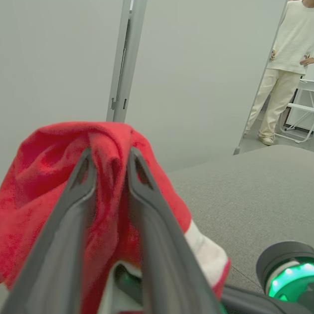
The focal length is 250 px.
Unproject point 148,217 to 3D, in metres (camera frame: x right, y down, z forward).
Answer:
(-0.002, 0.017, 0.072)

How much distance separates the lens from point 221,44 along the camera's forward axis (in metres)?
1.045

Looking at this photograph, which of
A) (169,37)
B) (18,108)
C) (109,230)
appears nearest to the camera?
(109,230)

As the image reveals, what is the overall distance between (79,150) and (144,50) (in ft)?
2.412

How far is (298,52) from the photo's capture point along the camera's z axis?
2.588 metres

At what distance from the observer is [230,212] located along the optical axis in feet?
1.772

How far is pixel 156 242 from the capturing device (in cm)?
6.5

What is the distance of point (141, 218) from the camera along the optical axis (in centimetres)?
7.4

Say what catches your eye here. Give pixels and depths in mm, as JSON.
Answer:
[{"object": "seat", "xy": [283, 194], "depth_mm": 666}, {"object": "person", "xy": [292, 55], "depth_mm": 2598}, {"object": "clothing", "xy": [24, 194], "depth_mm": 106}]

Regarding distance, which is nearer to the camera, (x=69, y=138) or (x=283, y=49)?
(x=69, y=138)

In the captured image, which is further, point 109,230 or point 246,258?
point 246,258

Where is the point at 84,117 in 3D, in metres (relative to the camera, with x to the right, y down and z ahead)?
(-0.209, -0.115, 0.686)

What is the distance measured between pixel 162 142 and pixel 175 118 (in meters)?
0.112

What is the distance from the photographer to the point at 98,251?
0.298 feet

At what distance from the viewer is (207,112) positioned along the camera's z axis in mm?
1171

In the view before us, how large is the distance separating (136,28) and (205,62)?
40.2cm

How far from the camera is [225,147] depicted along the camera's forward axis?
4.731ft

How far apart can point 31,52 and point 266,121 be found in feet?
9.224
